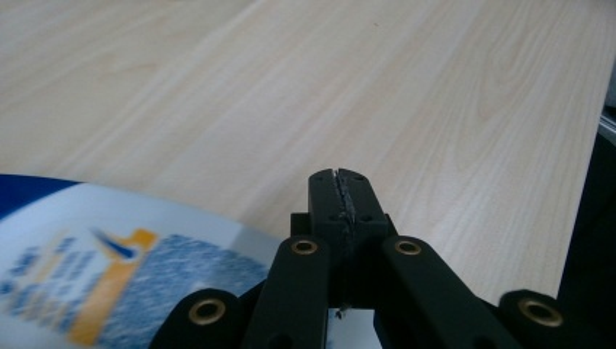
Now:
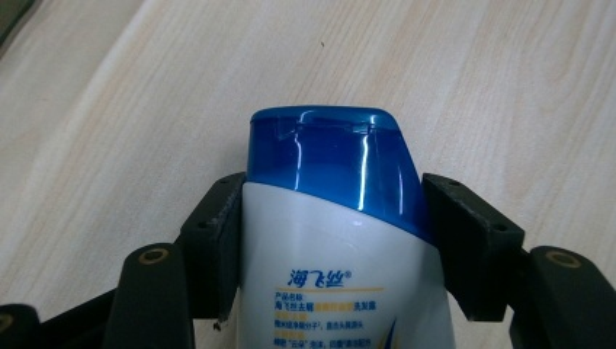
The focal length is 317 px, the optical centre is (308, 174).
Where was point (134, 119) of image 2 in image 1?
[264, 33]
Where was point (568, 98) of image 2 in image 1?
[514, 77]
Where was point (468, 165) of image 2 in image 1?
[457, 96]
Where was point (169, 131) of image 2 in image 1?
[284, 43]
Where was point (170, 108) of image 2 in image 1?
[286, 33]
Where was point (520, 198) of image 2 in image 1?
[488, 119]
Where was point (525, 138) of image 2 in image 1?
[490, 91]
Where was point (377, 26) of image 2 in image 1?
[406, 22]
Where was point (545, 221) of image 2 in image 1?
[503, 134]
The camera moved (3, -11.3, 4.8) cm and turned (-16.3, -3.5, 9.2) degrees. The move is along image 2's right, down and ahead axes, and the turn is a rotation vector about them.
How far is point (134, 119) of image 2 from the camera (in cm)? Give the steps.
In image 1: (264, 33)
Lens distortion: small
With the camera's turn undone = (264, 33) rotated by (16.3, 3.5, -9.2) degrees = (243, -82)
Shift in y = -82 - 119 = -201 px
Pixels from centre = -82 - 174 = -256 px
Depth = (focal length * move down - pixels from centre * move ahead) / shift = (317 * (-11.3) - (-256) * 4.8) / (-201) = (-3582.1 - (-1228.8)) / (-201) = -2353.3 / (-201) = 11.7 cm
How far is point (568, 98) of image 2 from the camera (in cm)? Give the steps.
In image 1: (514, 77)
Lens distortion: small
With the camera's turn undone = (514, 77) rotated by (16.3, 3.5, -9.2) degrees = (550, -85)
Shift in y = -85 - 98 = -183 px
Pixels from centre = -85 - 174 = -259 px
Depth = (focal length * move down - pixels from centre * move ahead) / shift = (317 * (-11.3) - (-259) * 4.8) / (-183) = (-3582.1 - (-1243.2)) / (-183) = -2338.9 / (-183) = 12.8 cm
